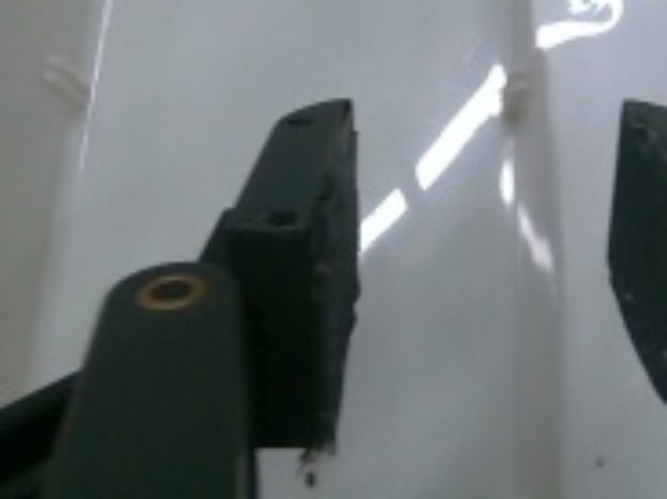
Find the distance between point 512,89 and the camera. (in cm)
14.0 centimetres
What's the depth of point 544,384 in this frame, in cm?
13.0 centimetres
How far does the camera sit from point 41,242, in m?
0.143 metres
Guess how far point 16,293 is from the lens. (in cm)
13.7 centimetres
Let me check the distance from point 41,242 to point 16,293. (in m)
0.010 metres
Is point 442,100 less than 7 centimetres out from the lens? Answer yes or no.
no
